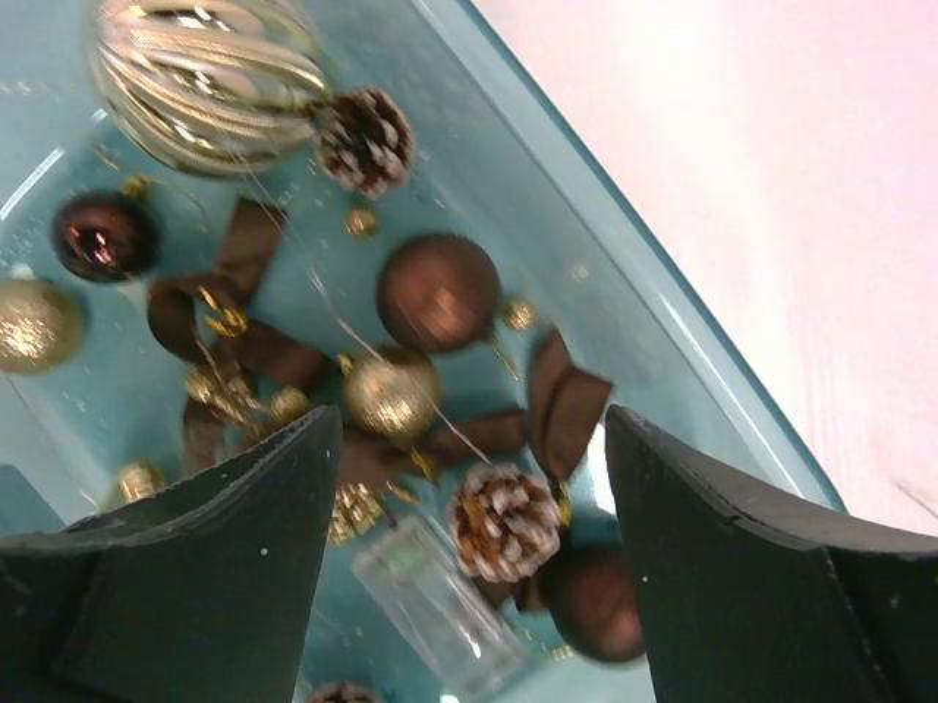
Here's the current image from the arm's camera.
With x set to the pine cone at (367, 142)'s center column, would img[:, x:] contain the silver ribbed bauble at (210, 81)'s center?
no
If this photo were rotated 90 degrees clockwise, would the silver ribbed bauble end up nearer the top or bottom?
top
